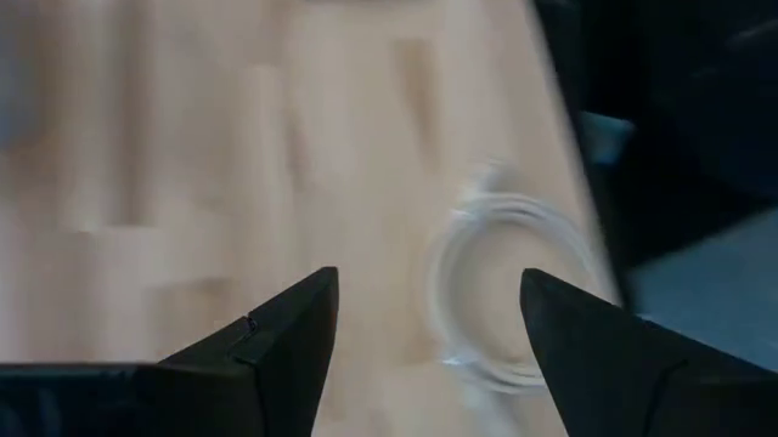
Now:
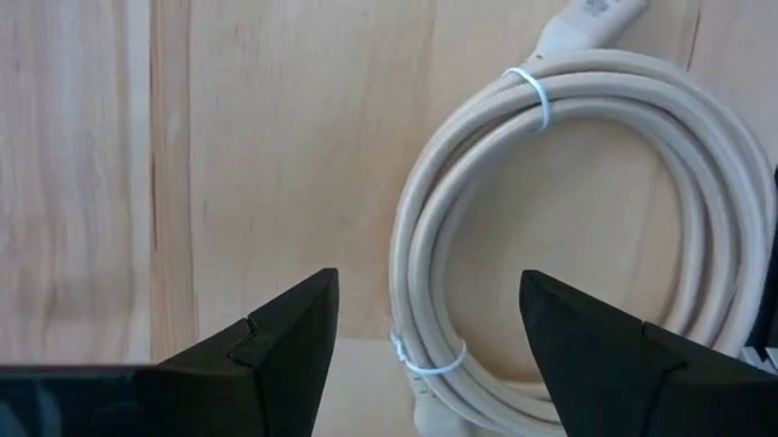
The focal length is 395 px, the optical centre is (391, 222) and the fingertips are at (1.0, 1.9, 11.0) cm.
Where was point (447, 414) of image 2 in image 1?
[483, 390]
